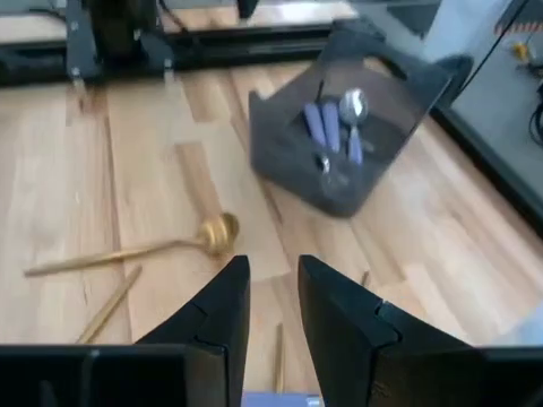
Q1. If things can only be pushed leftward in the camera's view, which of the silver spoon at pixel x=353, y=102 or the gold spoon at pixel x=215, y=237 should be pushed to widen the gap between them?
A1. The gold spoon.

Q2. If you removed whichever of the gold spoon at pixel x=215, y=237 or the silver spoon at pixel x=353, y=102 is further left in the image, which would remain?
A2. The silver spoon.

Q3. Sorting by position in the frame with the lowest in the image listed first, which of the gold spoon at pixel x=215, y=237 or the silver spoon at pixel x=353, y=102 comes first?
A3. The gold spoon.

